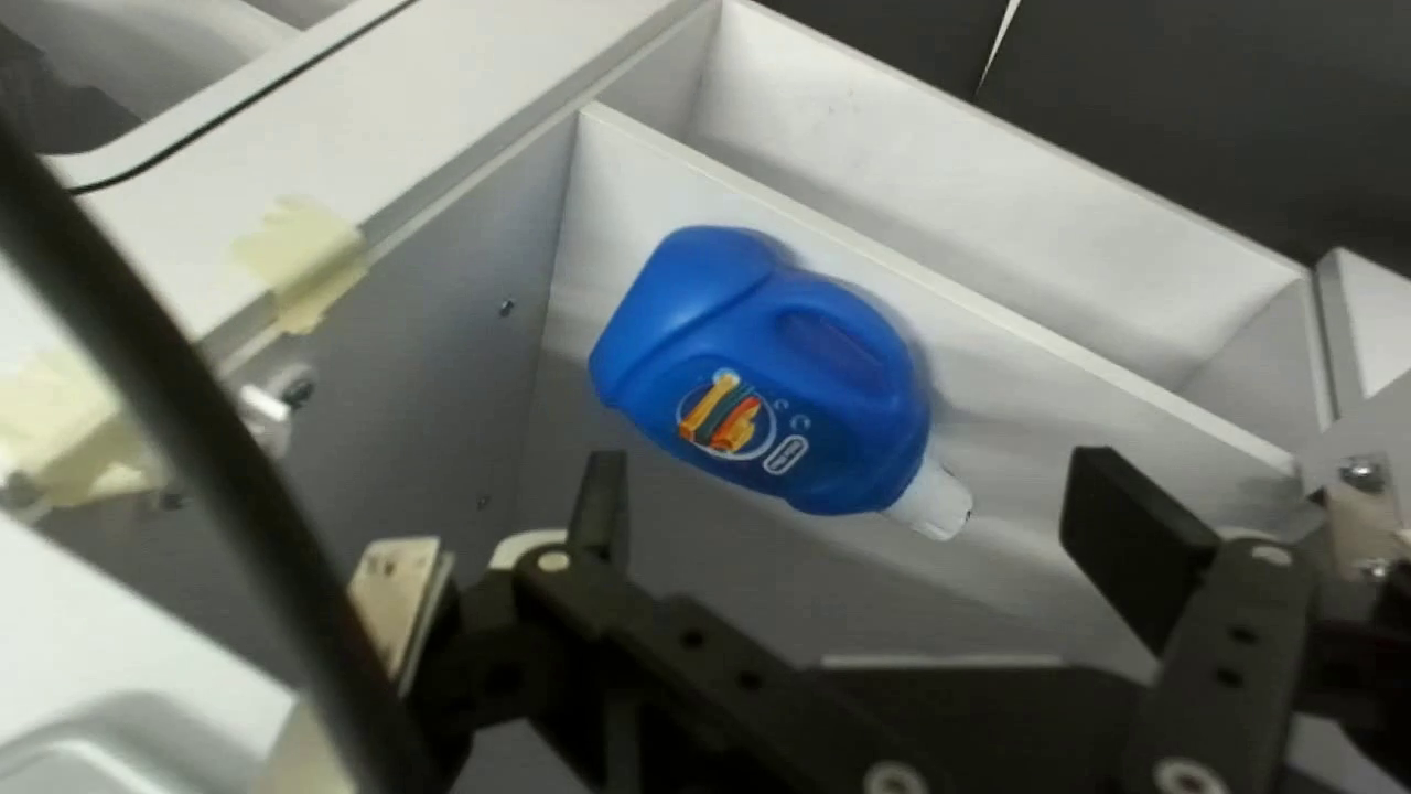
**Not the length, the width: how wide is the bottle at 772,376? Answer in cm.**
6.9 centimetres

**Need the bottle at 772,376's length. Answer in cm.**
13.3 centimetres

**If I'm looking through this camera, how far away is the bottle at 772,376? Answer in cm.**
22.8 centimetres

